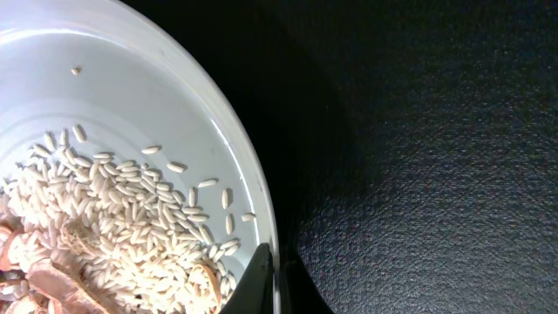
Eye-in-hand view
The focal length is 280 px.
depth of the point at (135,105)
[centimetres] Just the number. 10.4
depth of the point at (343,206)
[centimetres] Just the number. 9.6
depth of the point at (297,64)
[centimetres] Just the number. 9.2
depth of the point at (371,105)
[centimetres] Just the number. 9.0
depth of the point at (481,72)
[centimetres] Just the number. 8.3
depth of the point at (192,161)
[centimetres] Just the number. 10.2
